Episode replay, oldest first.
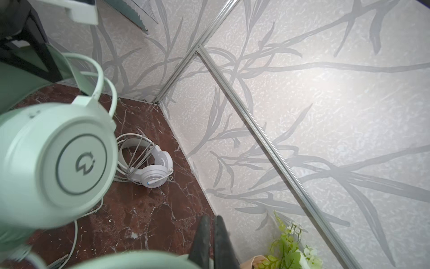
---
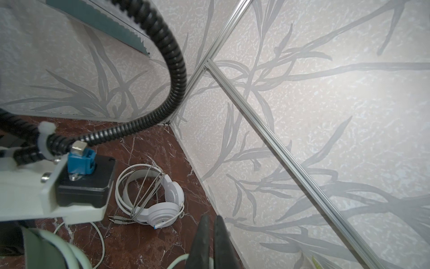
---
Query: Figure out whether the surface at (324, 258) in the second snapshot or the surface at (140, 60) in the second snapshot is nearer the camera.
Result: The surface at (324, 258) in the second snapshot is in front.
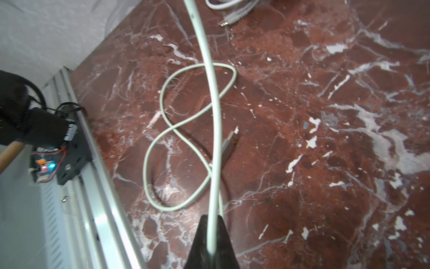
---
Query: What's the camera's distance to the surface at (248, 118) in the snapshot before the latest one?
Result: Roughly 63.8 centimeters from the viewpoint.
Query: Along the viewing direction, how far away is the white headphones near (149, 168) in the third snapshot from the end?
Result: I'd say 49.9 centimeters.
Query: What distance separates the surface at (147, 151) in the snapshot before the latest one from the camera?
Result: 65.8 centimeters.
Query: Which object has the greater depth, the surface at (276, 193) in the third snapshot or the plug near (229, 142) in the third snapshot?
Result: The plug near (229, 142) in the third snapshot is the more distant one.
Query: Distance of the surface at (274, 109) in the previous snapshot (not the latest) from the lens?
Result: Looks like 57.6 centimeters.
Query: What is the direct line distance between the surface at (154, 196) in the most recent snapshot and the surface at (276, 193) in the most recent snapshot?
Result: The distance is about 15.3 centimeters.
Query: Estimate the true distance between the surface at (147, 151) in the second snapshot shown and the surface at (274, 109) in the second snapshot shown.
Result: It comes to 54.4 centimeters.
